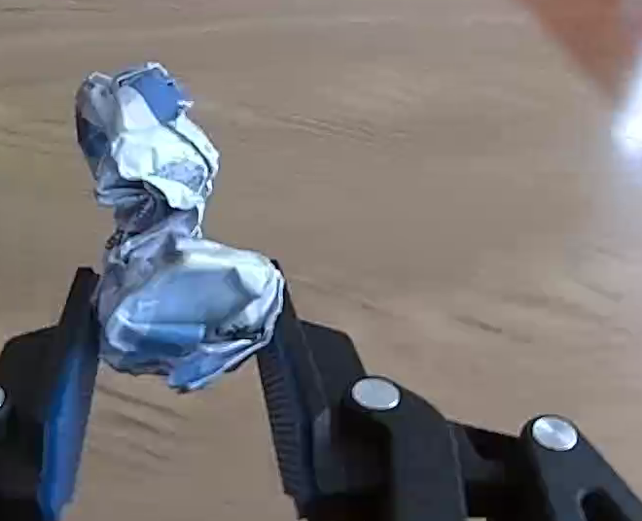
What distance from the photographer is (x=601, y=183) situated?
374 mm

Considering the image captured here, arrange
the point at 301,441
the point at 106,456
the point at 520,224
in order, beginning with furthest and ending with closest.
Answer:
the point at 520,224
the point at 106,456
the point at 301,441

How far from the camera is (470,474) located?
0.078 m

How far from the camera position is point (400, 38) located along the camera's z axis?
443mm

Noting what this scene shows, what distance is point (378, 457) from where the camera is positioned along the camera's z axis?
78 millimetres

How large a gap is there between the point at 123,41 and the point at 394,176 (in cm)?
23.6

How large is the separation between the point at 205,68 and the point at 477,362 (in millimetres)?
274

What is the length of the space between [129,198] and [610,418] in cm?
28.0

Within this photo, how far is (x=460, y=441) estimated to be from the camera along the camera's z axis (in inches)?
3.30

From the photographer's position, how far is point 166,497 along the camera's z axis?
0.249 metres

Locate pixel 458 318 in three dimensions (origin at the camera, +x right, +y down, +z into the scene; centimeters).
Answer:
(7.4, 3.2, 31.3)

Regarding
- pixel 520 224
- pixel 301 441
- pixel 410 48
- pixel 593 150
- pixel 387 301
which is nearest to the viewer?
pixel 301 441

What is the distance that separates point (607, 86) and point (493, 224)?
0.990m

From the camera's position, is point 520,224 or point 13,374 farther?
point 520,224

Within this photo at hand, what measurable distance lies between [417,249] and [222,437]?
0.485 feet

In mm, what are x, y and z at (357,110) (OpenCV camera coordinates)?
(26, -100, 394)

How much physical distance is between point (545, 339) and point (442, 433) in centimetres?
25.4

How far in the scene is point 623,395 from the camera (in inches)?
11.49

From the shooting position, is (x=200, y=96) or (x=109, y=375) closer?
(x=109, y=375)

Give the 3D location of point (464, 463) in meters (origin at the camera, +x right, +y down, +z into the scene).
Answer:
(0.021, 0.029, 0.080)

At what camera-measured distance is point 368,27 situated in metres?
0.448

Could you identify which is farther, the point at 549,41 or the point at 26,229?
the point at 549,41

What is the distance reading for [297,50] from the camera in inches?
16.80
